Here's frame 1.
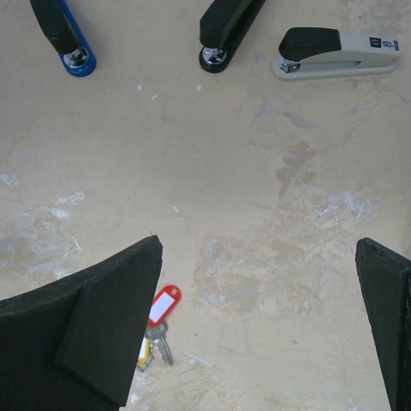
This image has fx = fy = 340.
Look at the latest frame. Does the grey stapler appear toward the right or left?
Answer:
right
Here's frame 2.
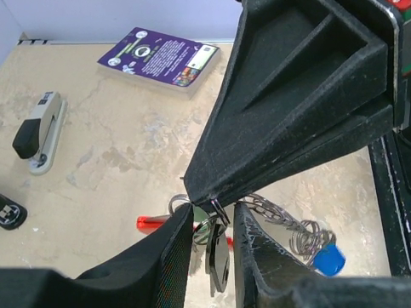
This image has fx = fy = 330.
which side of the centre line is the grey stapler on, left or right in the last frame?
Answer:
left
